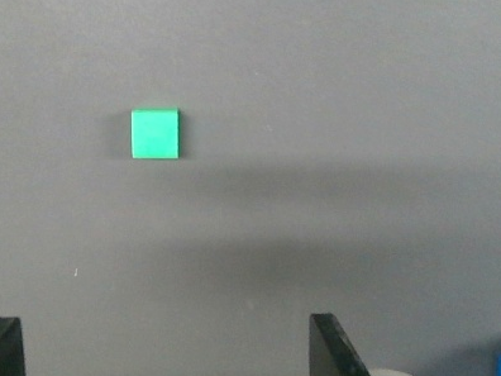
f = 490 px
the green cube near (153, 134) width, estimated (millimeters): 36
